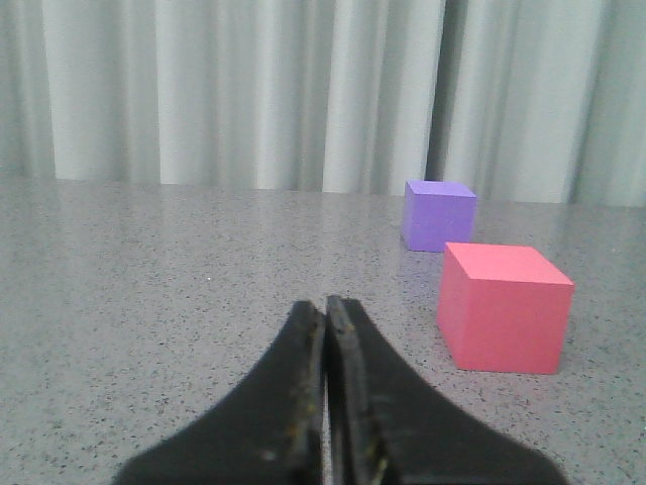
**Question:** Towing the pinkish-red block at pixel [506, 298] and the purple block at pixel [440, 207] away from the lens together, is the pinkish-red block at pixel [506, 298] the trailing one?
**Answer:** yes

**Question:** If the camera may only move in a straight line, which of the purple block at pixel [440, 207] or the pinkish-red block at pixel [506, 298] is the longer trip to bump?
**Answer:** the purple block

**Question:** Which half of the photo, left or right, would you crop off to keep the purple block at pixel [440, 207]?
**Answer:** left

